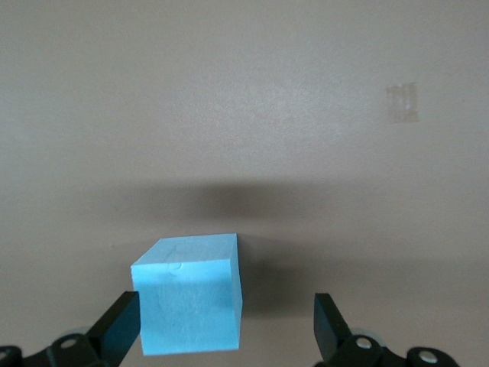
(1) Give the up/down error between the gripper's forward axis and the small pale scrap seen at <403, 95>, measured in the wrist camera view. No need to be exact.
Solution: up 5 in
(2) left or right of the gripper, the light blue block?
Solution: left
(3) Estimate how far from the lens the light blue block is. No need to be exact.
Solution: 7 in
(4) Would the gripper still be short of the small pale scrap seen at <403, 95> after advancing 1 in in the direction it points? Write 1 for yes and 0 for no.
Solution: 1
(5) teleop check: sideways distance from claw to the small pale scrap seen at <403, 95>? No need to be exact.
Solution: right 5 in
